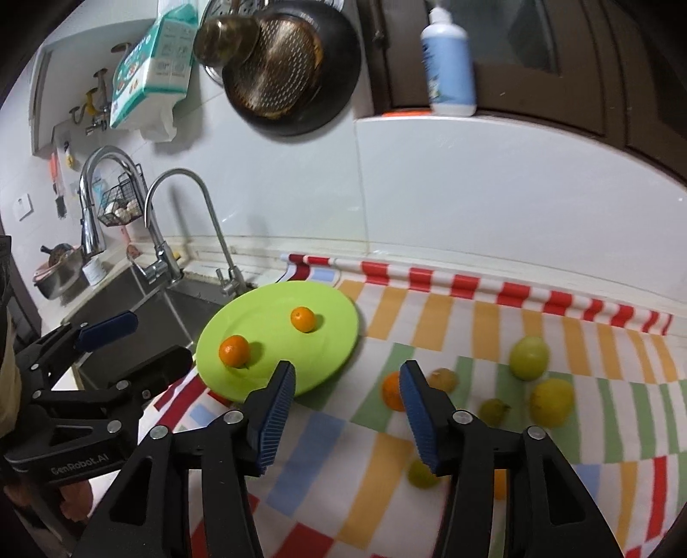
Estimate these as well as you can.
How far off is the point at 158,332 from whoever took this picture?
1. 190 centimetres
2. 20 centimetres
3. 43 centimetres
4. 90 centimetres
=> 3. 43 centimetres
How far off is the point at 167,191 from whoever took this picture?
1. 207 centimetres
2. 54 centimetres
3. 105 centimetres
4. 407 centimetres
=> 2. 54 centimetres
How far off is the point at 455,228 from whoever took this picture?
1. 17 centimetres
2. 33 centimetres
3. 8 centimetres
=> 2. 33 centimetres
